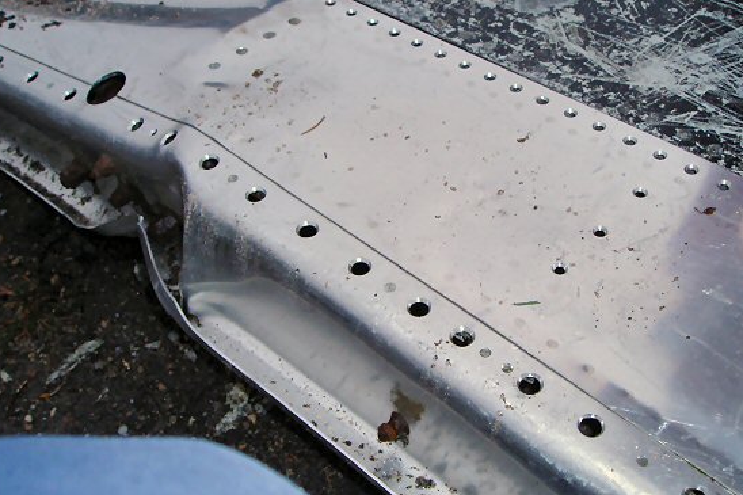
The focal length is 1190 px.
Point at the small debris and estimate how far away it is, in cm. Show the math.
Position in the image: (73, 361)
Endpoints: (46, 384), (101, 339)
Span in the image = √((101 − 46)² + (384 − 339)²) = 71 px
Actual span ≈ 4.0 cm
Depth = focal length × actual span / span in the image = 1190 × 4.0 / 71 = 67.0 cm
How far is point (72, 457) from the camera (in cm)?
36.9
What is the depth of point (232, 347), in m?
0.559
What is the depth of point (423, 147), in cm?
57.5
